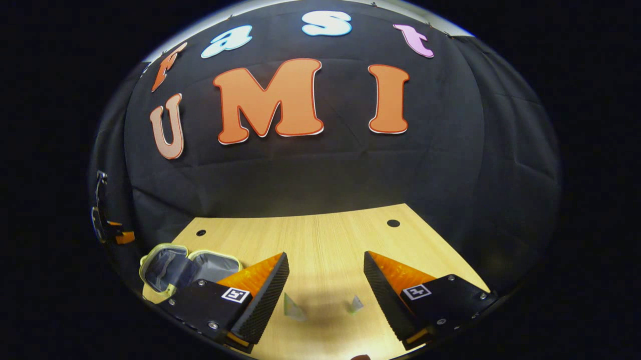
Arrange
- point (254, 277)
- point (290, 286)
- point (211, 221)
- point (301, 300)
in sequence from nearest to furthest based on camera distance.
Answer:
point (254, 277) → point (301, 300) → point (290, 286) → point (211, 221)

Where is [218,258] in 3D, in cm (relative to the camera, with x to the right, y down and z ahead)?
(-30.3, 24.6, 36.2)

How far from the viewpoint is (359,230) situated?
567mm

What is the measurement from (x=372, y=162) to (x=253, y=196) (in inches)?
19.24

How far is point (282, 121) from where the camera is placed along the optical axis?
1.502 ft

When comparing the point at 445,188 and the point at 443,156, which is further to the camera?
the point at 445,188

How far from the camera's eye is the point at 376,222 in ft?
1.988

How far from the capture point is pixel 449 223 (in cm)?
63.7

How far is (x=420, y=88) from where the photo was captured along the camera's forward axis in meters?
0.412

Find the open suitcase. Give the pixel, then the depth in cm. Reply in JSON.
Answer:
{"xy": [210, 267], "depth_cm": 36.2}

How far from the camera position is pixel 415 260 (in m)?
0.384

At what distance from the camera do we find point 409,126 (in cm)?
50.0

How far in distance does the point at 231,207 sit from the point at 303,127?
1.638 feet

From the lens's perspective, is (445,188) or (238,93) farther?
(445,188)

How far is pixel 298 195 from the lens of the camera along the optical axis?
0.626m

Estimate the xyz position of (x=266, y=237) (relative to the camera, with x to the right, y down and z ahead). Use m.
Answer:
(-0.202, 0.221, 0.552)

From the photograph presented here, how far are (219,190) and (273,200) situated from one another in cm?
24.2

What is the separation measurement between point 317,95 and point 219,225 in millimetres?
719
